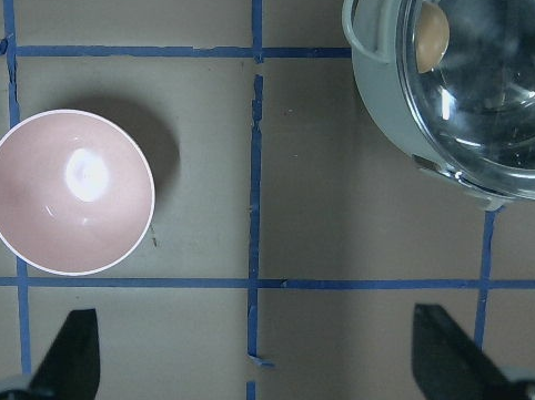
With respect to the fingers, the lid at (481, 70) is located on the right.
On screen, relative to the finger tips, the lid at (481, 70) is higher.
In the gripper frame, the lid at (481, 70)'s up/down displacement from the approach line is 82 millimeters up.
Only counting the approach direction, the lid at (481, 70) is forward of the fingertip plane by 320 millimeters.
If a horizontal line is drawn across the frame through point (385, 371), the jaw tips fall above it.
